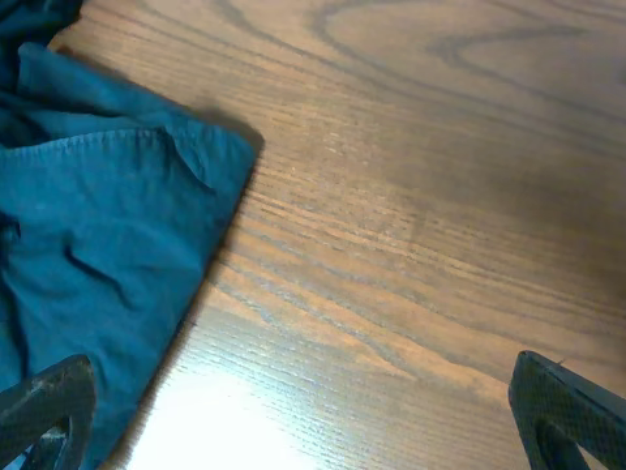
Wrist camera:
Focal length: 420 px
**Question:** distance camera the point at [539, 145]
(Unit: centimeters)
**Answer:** 31.1 cm

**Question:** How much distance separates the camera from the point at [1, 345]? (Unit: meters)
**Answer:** 0.313 m

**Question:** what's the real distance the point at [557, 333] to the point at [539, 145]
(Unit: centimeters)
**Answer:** 13.3 cm

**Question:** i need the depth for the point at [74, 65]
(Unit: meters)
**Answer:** 0.335 m

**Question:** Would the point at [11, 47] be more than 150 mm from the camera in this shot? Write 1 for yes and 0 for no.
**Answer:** 1

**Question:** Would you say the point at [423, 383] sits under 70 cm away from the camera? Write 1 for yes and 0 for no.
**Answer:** 1

